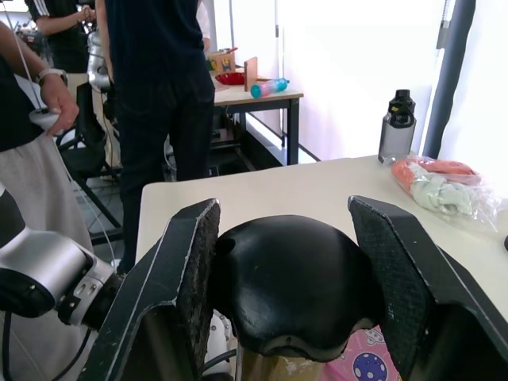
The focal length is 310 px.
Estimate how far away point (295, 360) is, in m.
0.07
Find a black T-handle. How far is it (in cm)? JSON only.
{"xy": [290, 290], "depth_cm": 7.0}
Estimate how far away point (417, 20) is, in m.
0.95
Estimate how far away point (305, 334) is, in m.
0.07
